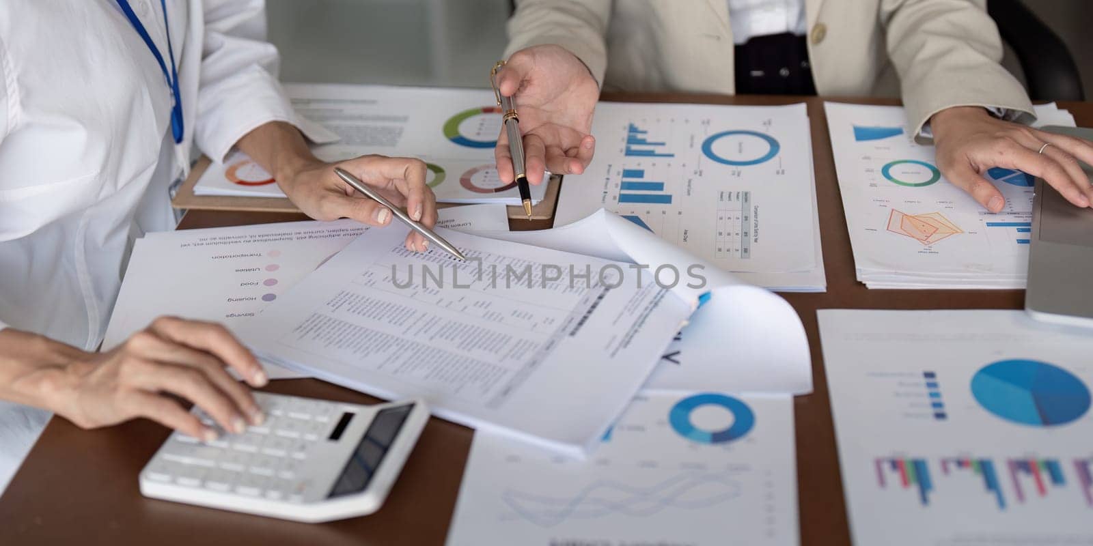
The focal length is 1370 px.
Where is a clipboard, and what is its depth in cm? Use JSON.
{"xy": [285, 205], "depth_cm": 111.8}
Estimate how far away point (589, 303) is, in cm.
94.0
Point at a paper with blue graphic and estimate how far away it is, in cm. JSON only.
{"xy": [710, 185], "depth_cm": 110.6}
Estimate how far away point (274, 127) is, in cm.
118.2
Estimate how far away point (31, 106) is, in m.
0.99
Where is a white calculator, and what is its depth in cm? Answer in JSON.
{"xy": [291, 460], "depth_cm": 83.2}
